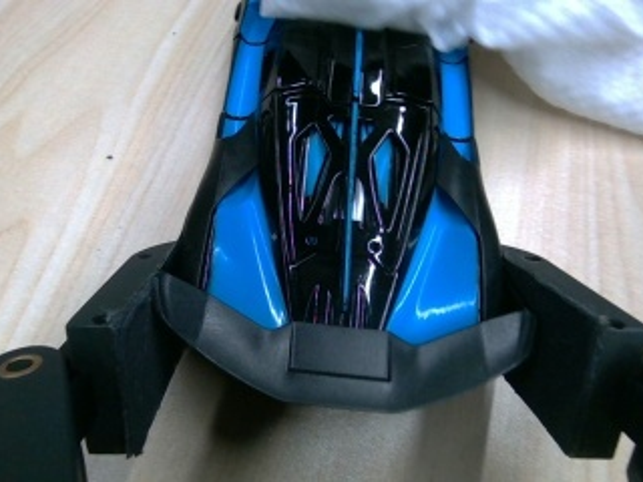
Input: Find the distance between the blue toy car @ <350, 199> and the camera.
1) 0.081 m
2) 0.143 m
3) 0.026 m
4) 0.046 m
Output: 1) 0.081 m
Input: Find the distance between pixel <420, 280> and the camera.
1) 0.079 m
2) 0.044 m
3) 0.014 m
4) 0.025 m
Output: 1) 0.079 m
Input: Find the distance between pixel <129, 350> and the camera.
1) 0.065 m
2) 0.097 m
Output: 1) 0.065 m
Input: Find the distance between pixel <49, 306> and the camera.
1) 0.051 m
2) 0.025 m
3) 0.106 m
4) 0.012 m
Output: 3) 0.106 m
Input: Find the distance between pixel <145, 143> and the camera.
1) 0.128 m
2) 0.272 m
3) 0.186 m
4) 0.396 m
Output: 1) 0.128 m
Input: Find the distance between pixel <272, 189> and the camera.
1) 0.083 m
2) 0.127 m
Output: 1) 0.083 m
